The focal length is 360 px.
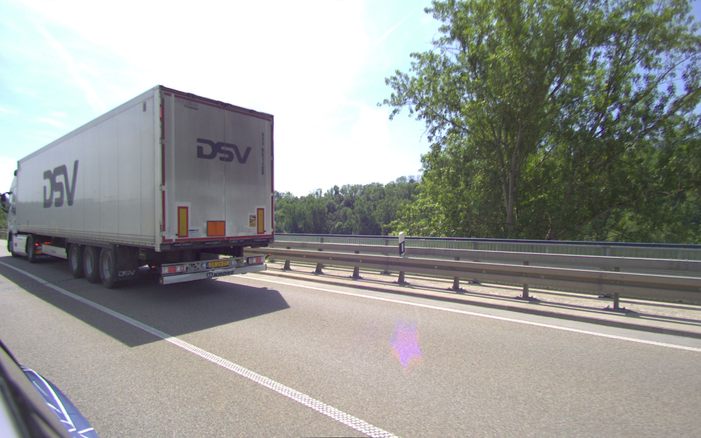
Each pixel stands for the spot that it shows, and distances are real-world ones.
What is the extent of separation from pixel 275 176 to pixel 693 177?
1774 centimetres

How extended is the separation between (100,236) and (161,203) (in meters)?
3.31

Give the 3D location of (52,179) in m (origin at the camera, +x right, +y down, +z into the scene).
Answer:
(-9.13, -1.15, 11.36)

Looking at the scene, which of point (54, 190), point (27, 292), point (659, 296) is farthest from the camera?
point (54, 190)

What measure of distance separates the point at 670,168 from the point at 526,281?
1732 cm

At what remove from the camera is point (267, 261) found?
6.91 meters

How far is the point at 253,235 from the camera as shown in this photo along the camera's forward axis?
20.7 feet

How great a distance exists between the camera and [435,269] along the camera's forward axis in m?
7.43

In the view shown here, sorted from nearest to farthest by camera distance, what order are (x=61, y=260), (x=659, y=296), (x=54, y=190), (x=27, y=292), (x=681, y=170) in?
(x=659, y=296)
(x=27, y=292)
(x=54, y=190)
(x=61, y=260)
(x=681, y=170)

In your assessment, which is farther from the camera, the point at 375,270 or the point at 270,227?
the point at 375,270

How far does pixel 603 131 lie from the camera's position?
1619 cm

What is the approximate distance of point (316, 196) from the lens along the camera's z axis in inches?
303

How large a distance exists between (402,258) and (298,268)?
3891 millimetres

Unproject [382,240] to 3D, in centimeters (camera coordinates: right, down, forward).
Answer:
(102, 59, 978)

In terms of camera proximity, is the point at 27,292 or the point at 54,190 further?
the point at 54,190

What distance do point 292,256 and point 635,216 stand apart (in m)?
17.5

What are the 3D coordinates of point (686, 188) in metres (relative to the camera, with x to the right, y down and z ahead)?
(14.69, -1.20, 15.67)

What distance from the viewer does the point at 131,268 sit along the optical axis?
773cm

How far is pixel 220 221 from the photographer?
5.85 m

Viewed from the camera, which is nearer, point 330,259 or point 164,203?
point 164,203

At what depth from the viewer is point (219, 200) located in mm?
5897

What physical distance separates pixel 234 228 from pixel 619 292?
6841mm

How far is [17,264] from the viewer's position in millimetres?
13314
